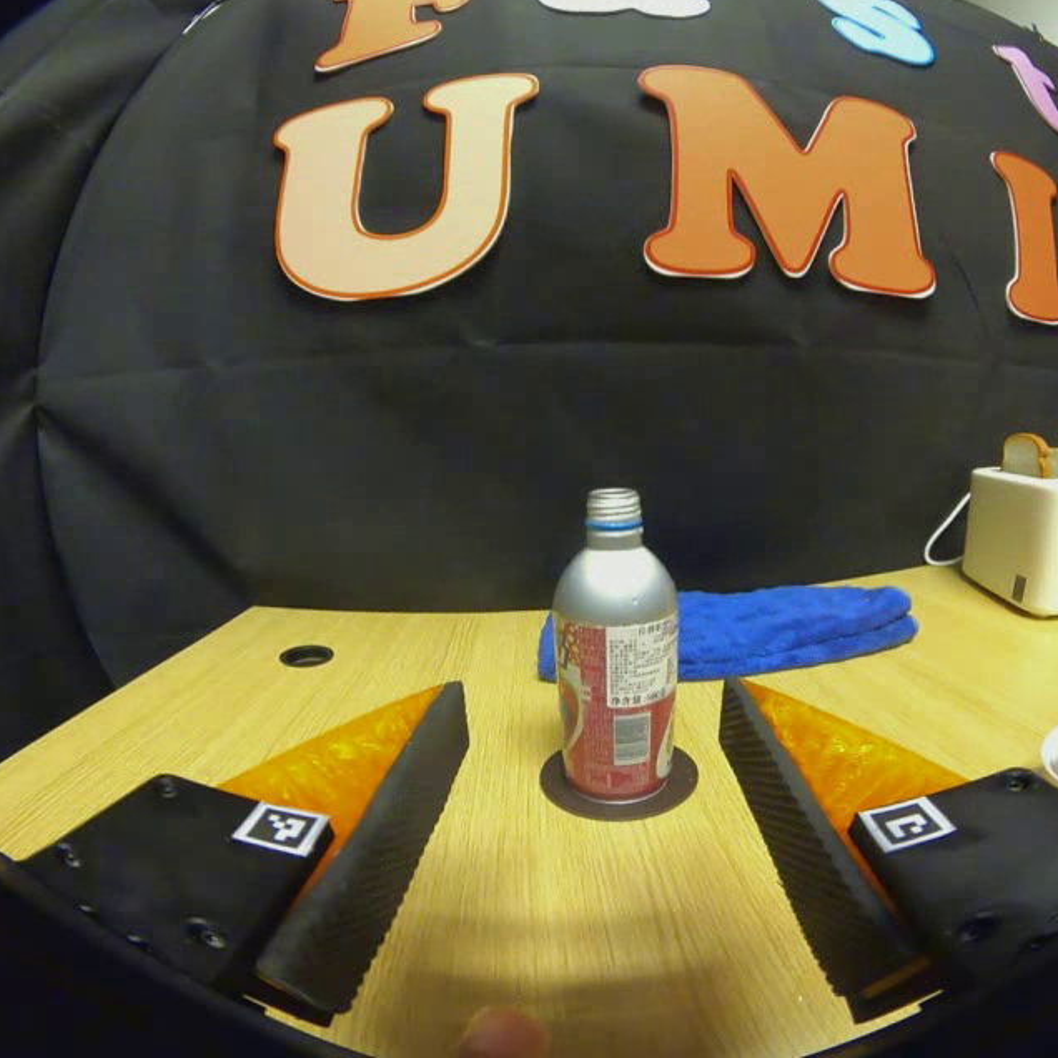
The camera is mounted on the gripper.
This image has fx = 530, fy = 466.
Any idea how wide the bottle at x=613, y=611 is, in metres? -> 0.049 metres.
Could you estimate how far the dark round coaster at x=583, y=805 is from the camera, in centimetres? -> 21.0 centimetres.
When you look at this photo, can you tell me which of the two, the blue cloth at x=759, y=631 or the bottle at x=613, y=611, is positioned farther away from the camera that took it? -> The blue cloth.
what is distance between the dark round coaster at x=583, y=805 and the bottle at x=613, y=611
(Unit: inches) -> 5.0 inches.
